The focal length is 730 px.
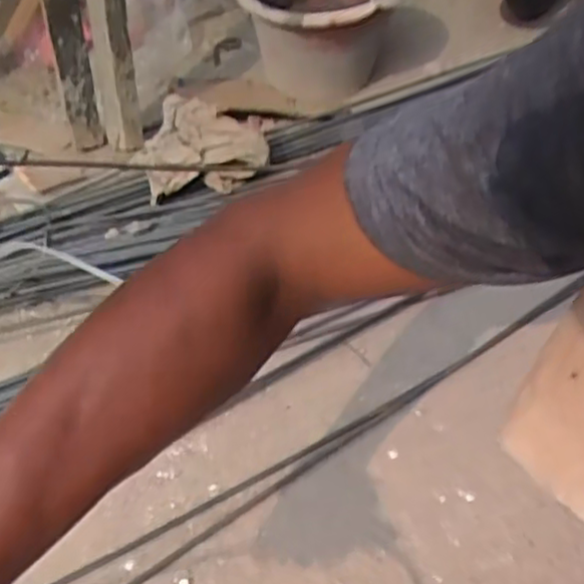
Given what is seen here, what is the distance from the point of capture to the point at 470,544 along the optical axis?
0.66 m

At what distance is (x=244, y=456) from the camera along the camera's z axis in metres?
0.77

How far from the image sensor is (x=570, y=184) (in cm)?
24.1

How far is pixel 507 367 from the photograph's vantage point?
0.77m

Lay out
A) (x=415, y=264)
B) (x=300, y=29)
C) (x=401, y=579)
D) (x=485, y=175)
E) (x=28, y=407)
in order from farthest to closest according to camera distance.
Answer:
1. (x=300, y=29)
2. (x=401, y=579)
3. (x=28, y=407)
4. (x=415, y=264)
5. (x=485, y=175)

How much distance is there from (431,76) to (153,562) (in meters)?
0.84

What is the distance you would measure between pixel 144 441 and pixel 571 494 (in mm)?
194

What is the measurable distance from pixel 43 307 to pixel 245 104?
1.518ft

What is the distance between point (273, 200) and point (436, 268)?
0.10 metres

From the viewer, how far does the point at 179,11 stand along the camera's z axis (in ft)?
4.57

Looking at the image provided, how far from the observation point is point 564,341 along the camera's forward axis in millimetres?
306

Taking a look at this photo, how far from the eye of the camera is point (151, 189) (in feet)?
3.40

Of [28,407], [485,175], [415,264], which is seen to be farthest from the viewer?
[28,407]

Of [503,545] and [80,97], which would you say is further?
[80,97]

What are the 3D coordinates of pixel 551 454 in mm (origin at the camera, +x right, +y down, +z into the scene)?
(112, 70, 313)

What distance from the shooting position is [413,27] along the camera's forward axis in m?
1.19

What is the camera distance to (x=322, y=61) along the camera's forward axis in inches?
42.89

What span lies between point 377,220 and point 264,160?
2.522ft

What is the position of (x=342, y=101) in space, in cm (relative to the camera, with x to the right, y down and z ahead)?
(8.1, -30.2, 114.3)

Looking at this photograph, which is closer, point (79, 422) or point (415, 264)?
point (415, 264)

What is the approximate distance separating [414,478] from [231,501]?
0.591 feet

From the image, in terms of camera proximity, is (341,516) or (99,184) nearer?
(341,516)

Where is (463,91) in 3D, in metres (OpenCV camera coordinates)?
(0.069, -0.080, 0.288)
